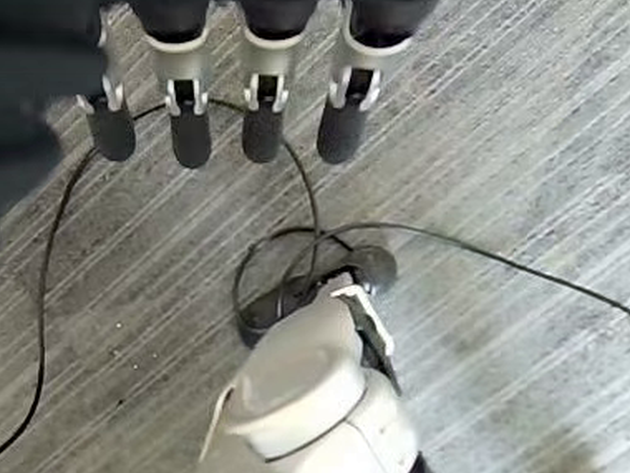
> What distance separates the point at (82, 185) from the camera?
50.0 centimeters
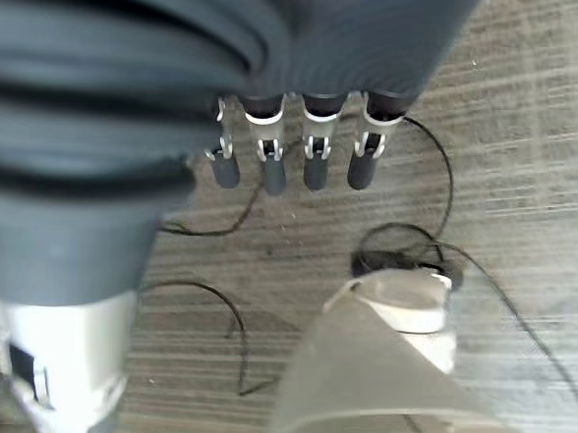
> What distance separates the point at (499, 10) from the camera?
46.4 centimeters
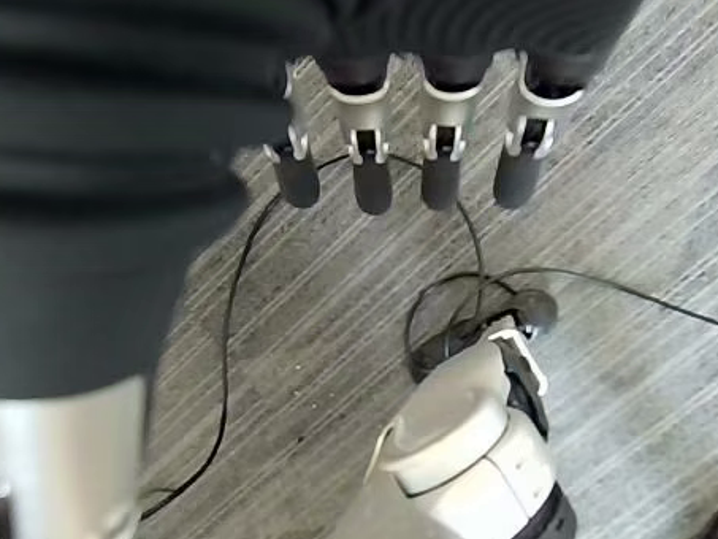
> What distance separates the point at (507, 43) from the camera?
8.2 centimeters
